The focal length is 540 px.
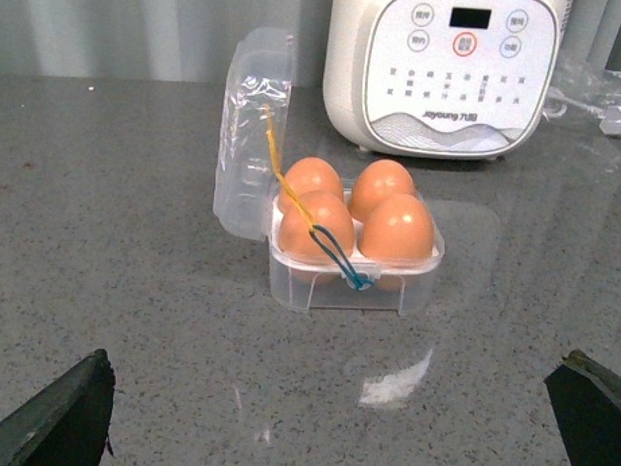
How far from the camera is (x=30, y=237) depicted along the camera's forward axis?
358mm

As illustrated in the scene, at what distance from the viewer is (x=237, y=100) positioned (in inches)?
10.09

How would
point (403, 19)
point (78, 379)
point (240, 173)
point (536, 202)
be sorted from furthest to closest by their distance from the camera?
1. point (536, 202)
2. point (403, 19)
3. point (240, 173)
4. point (78, 379)

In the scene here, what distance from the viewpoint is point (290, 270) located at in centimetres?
29.5

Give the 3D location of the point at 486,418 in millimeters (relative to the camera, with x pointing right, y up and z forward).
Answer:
(83, -87, 251)

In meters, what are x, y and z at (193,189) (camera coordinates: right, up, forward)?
(-0.097, 0.036, 0.440)

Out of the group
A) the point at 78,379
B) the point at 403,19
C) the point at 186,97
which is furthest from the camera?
the point at 186,97

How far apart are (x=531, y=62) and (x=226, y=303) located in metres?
0.32

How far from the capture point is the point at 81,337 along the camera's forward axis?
0.28 m

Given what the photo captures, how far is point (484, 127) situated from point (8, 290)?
1.264ft

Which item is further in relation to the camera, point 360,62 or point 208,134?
point 208,134

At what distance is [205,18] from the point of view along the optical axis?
693mm

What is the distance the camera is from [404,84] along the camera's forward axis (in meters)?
0.45

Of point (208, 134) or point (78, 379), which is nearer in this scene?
point (78, 379)

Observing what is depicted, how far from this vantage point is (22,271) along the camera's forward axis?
32.4 centimetres

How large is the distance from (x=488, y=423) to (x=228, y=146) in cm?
18.2

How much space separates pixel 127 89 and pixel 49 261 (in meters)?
0.40

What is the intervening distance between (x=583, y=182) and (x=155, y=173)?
38.8 centimetres

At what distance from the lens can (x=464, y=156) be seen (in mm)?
484

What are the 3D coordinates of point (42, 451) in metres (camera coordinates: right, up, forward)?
(-0.038, -0.031, 0.072)

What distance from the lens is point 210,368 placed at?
264 millimetres

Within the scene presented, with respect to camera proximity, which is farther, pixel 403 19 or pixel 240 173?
pixel 403 19

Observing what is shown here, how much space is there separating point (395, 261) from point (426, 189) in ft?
0.62
